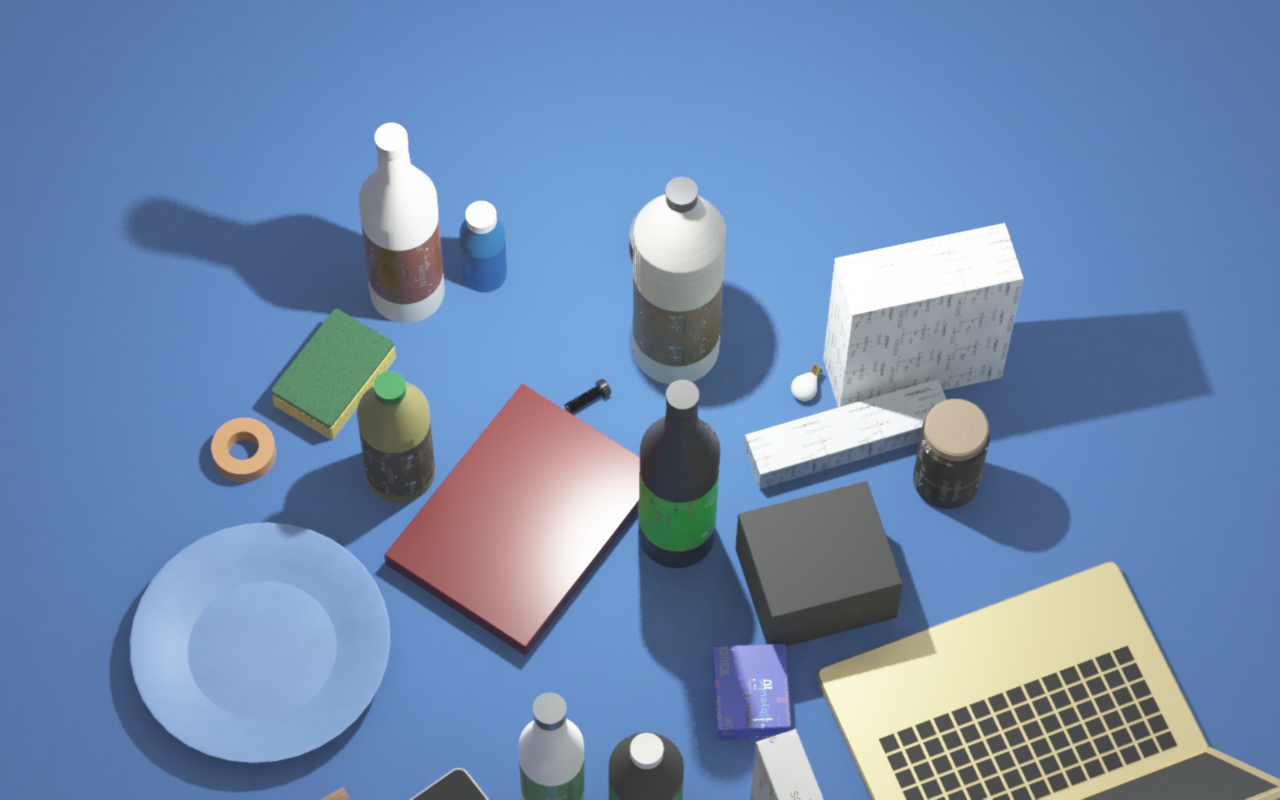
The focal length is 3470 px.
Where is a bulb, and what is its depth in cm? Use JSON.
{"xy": [806, 384], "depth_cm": 346.5}
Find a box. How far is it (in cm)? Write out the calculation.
Position in the image: (841, 434)
Endpoints: (749, 462), (930, 409)
Span in pixels = sqrt((930 - 749)^2 + (462 - 409)^2) = 189 px
Physical span: about 19.0 cm
Depth = focal length * physical span / span in pixels = 3470 * 19.0 / 189 = 348.8 cm
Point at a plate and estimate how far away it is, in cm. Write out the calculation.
Position in the image: (260, 642)
Endpoints: (130, 643), (389, 643)
Span in pixels = 389 - 130 = 259 px
Physical span: about 24.9 cm
Depth = focal length * physical span / span in pixels = 3470 * 24.9 / 259 = 333.6 cm
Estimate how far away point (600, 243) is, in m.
3.565
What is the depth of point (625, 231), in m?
3.572
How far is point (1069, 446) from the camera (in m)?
3.464
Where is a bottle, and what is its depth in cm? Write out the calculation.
Position in the image: (396, 439)
Endpoints: (361, 441), (431, 431)
Span in pixels = sqrt((431 - 361)^2 + (441 - 431)^2) = 71 px
Physical span: about 6.8 cm
Depth = focal length * physical span / span in pixels = 3470 * 6.8 / 71 = 332.3 cm
